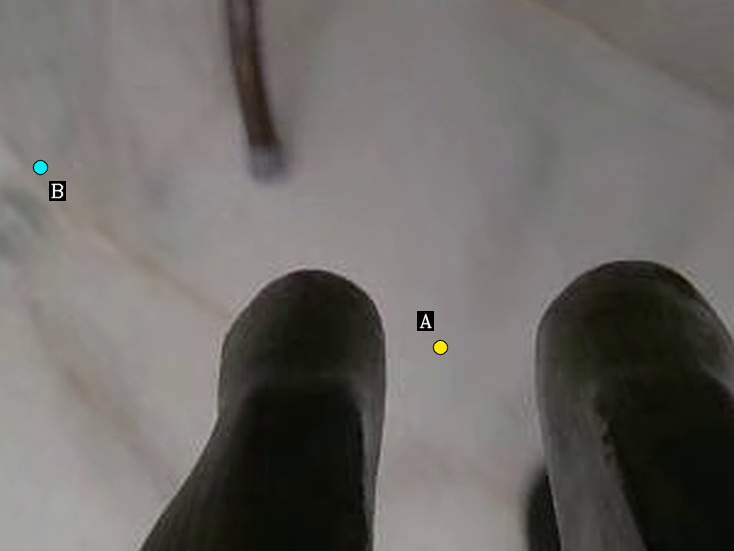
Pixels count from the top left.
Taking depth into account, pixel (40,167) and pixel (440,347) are 314 mm apart.
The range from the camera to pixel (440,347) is 642 mm.
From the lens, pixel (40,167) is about 713 mm away.
